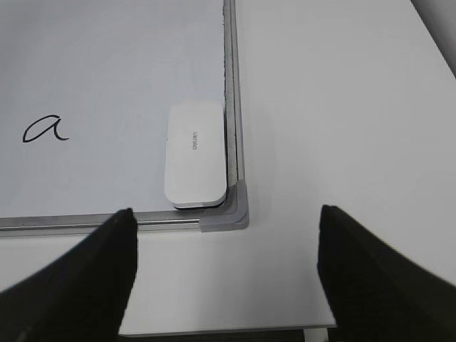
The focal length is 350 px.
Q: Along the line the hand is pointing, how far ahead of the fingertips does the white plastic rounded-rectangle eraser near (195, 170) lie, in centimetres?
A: 21.0 centimetres.
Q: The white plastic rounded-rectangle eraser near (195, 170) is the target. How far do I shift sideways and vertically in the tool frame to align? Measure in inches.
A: Left by 1.1 inches / down by 3.2 inches.
